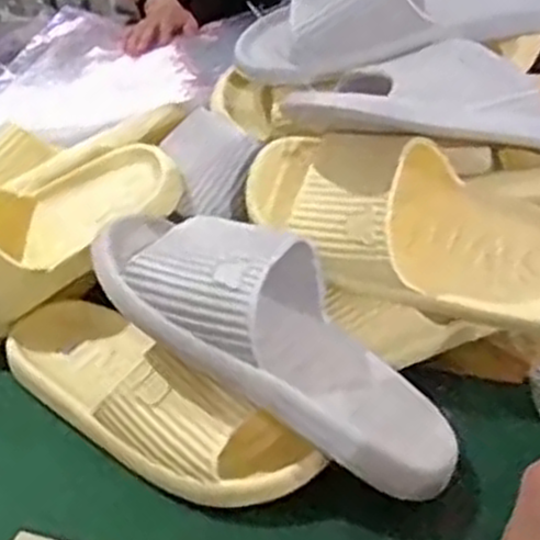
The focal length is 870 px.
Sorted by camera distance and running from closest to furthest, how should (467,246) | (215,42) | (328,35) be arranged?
1. (467,246)
2. (328,35)
3. (215,42)

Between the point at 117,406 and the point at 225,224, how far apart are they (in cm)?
13.8

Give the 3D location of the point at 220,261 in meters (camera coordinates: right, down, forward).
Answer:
(-0.031, -0.005, 0.543)

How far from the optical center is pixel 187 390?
0.546 m

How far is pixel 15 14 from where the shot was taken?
1.241 m

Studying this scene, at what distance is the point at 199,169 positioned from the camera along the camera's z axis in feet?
2.183

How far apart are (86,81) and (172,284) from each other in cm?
57.8

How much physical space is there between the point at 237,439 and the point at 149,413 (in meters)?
0.059

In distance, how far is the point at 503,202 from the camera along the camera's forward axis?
59.1 centimetres

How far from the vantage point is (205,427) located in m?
0.537

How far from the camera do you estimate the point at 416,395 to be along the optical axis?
0.558m

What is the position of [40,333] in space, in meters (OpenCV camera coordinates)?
(-0.174, 0.048, 0.663)

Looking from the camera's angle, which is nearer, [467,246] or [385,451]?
[385,451]

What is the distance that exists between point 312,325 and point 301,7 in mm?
250

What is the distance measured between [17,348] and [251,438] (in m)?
0.205

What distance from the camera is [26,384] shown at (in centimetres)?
62.8

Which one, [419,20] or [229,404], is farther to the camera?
[419,20]

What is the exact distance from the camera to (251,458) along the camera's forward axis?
530 millimetres

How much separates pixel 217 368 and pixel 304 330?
8.1cm

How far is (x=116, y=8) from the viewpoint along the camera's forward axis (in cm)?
154.3

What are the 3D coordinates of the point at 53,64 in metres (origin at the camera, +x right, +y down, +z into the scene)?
(-0.261, -0.248, 1.045)

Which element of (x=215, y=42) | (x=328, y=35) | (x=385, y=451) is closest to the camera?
(x=385, y=451)

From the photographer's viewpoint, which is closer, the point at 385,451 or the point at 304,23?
the point at 385,451
